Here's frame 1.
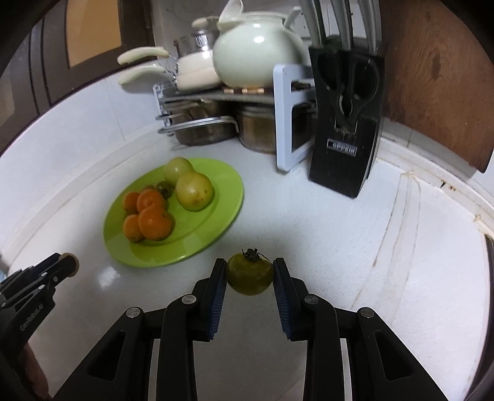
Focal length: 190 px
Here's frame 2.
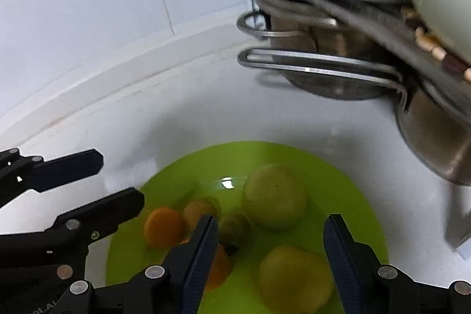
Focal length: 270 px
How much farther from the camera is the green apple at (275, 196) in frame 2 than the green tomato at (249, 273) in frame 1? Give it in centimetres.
8.4 cm.
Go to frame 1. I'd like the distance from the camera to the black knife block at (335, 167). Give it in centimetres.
24.1 cm.
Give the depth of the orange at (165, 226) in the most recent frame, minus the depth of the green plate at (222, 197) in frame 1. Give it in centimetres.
-6.5 cm.
